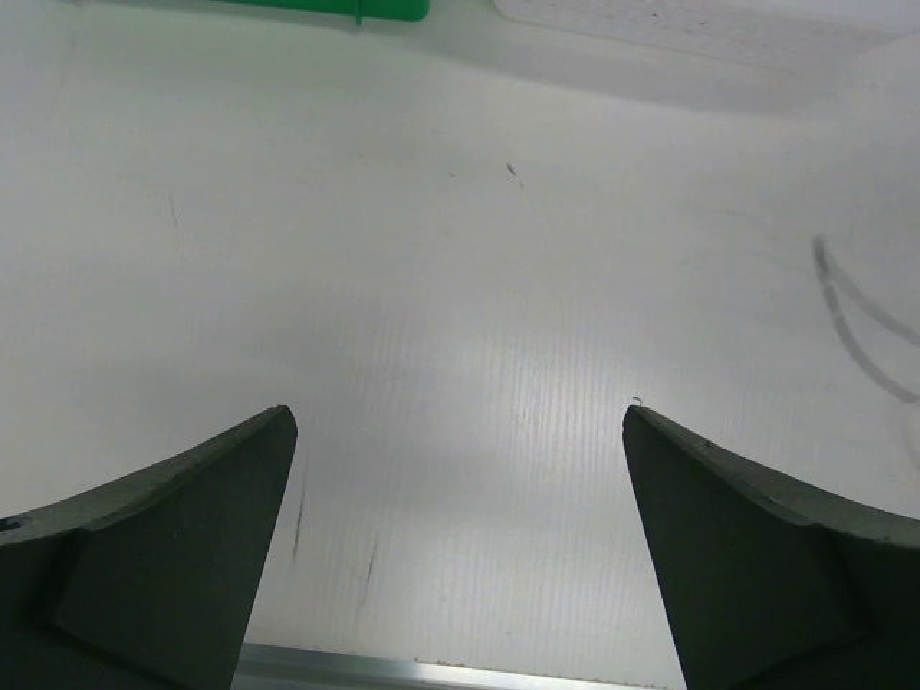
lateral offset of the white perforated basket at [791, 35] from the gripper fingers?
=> right: 20.8 cm
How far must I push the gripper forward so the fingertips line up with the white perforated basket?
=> 27.2 cm
